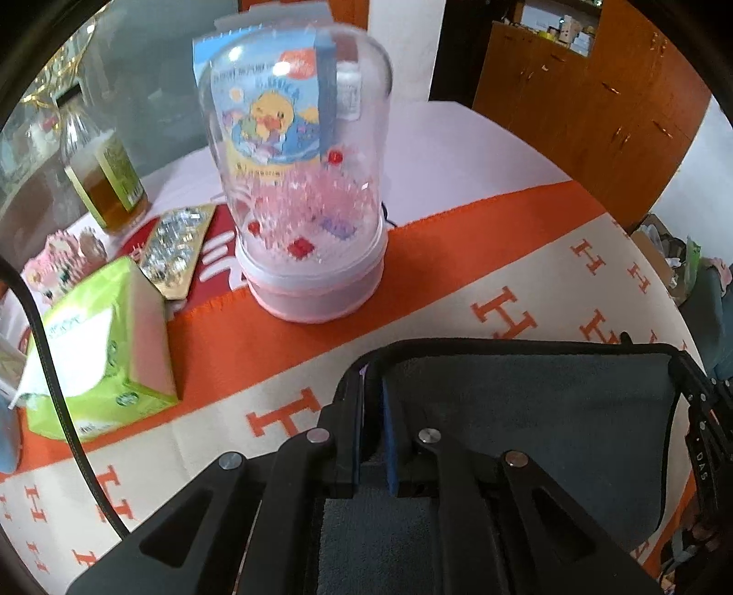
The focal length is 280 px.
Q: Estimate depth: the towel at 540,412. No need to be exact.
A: 150 millimetres
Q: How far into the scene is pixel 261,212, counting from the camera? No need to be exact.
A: 130 millimetres
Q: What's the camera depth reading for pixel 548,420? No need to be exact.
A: 146 millimetres
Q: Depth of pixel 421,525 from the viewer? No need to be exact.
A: 115 millimetres
